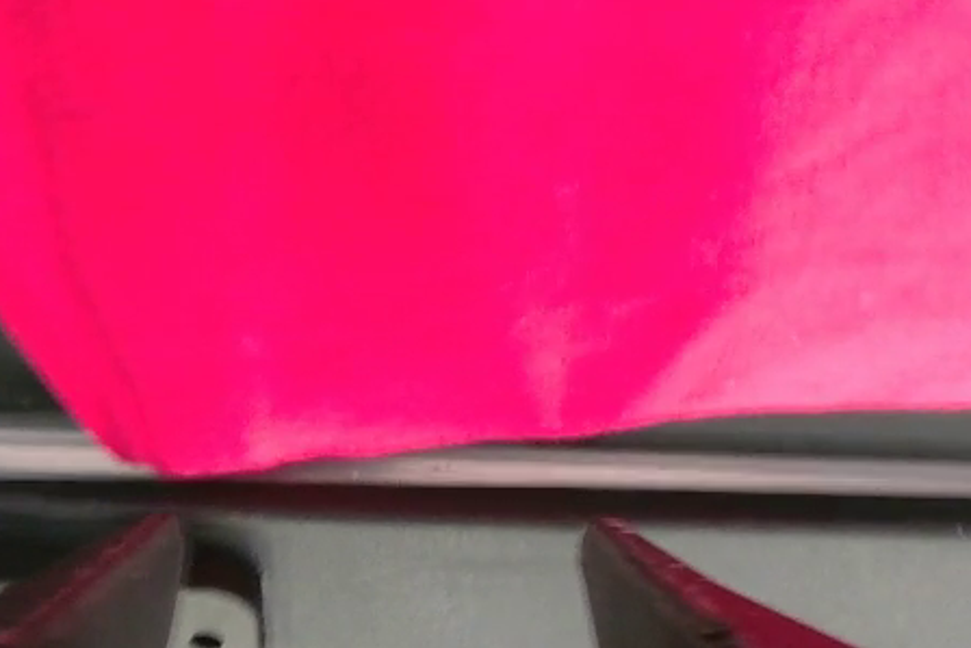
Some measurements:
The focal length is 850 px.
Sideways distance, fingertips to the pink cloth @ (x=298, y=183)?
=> Left by 11 millimetres.
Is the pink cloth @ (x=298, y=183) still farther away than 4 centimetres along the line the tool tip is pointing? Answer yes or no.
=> No.
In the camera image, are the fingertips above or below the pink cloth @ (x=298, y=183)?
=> Below.
